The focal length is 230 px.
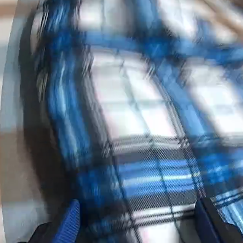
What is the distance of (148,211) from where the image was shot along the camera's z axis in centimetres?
10.6

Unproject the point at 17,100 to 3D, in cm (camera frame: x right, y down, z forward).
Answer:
(-8.8, -1.9, 18.6)

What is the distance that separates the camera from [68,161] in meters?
0.129

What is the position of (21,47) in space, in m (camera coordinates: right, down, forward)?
(-0.108, -0.081, 0.229)

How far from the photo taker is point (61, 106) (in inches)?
5.57

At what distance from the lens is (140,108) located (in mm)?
145

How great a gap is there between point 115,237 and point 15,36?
23.9 cm

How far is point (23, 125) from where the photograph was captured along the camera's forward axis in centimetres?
17.3

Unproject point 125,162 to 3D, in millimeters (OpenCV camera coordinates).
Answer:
(2, 21, 119)

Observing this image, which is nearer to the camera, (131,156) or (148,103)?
(131,156)

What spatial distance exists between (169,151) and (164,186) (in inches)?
0.91

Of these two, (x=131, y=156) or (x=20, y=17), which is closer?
(x=131, y=156)

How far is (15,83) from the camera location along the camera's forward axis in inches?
7.76

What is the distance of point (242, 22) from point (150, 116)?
1.567 ft

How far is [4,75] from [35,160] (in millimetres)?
97

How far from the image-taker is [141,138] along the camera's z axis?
13.0 cm

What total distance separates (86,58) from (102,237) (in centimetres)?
11.8

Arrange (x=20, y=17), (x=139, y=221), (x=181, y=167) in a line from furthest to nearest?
(x=20, y=17) > (x=181, y=167) > (x=139, y=221)

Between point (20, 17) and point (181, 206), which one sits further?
point (20, 17)

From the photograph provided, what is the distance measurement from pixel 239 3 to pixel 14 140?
2288 mm

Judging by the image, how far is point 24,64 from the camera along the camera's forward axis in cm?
21.5

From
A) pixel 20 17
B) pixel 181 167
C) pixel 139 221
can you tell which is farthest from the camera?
pixel 20 17

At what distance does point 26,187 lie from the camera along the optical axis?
14.5 centimetres
